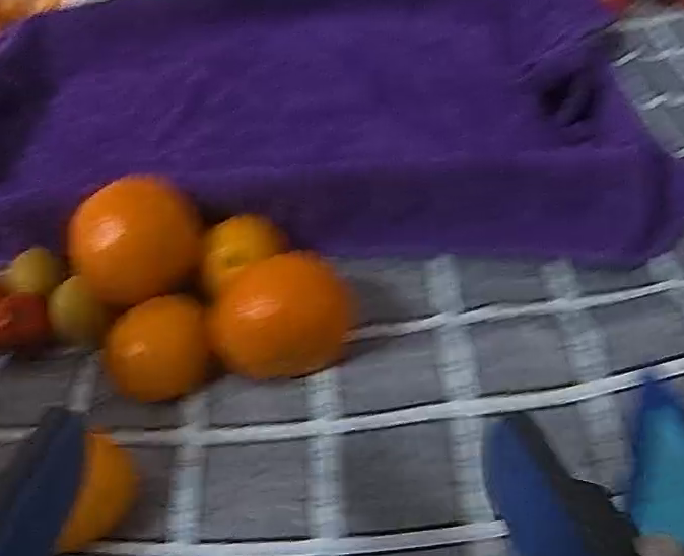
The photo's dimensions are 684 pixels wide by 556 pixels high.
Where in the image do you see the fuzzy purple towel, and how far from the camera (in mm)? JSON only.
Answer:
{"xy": [295, 101], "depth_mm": 303}

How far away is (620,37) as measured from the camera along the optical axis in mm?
317

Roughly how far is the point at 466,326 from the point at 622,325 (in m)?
0.054

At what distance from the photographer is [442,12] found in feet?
1.129

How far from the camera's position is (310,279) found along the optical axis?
18.7cm

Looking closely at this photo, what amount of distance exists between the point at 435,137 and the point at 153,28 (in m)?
0.207

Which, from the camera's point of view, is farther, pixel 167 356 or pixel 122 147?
pixel 122 147

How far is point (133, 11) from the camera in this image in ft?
1.180

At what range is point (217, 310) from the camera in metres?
0.193

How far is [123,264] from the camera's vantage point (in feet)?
0.628

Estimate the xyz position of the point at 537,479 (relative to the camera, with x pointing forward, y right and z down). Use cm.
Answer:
(9.0, 3.0, 3.1)

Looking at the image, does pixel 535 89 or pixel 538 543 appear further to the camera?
pixel 535 89

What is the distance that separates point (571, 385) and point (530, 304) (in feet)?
0.115

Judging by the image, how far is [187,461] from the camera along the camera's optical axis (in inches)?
7.26

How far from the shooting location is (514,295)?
21.4 centimetres

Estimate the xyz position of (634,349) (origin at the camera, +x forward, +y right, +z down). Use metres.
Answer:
(0.188, 0.096, 0.024)

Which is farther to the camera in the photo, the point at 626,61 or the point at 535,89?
the point at 626,61

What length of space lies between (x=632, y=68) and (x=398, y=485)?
0.256 m
